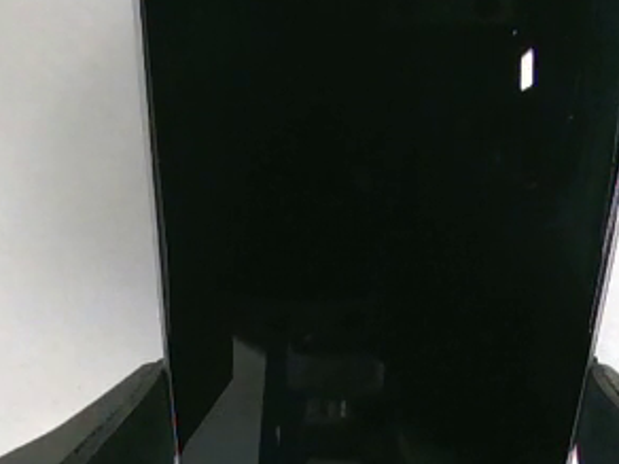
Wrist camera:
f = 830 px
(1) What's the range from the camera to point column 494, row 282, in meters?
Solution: Maybe 0.12 meters.
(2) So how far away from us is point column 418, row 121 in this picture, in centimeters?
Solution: The depth is 11 centimeters.
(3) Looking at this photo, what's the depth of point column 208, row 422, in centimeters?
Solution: The camera is 14 centimeters from point column 208, row 422.
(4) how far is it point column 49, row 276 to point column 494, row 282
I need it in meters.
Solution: Around 0.13 meters.
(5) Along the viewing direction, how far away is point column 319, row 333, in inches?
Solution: 5 inches, roughly.
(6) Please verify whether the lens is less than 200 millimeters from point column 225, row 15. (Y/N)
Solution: Y
